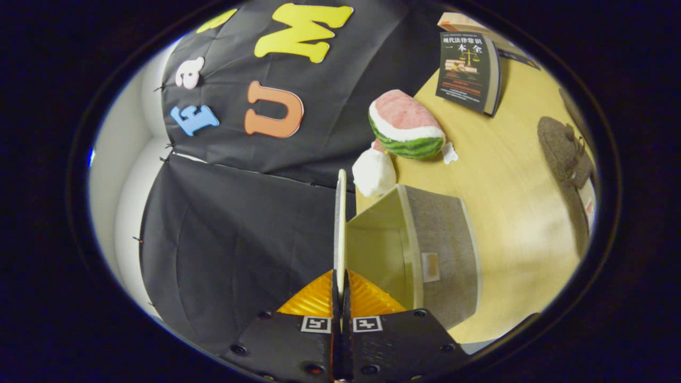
camera depth of the point at x=373, y=111 (centimeters)	43.1
camera depth of the point at x=436, y=252 (centimeters)	18.2
camera depth of the point at x=357, y=68 (centimeters)	47.2
camera depth of the point at x=396, y=93 (centimeters)	41.0
camera depth of the point at x=290, y=169 (centimeters)	97.4
camera depth of the point at x=233, y=289 (centimeters)	64.0
depth at the point at x=245, y=105 (centimeters)	61.3
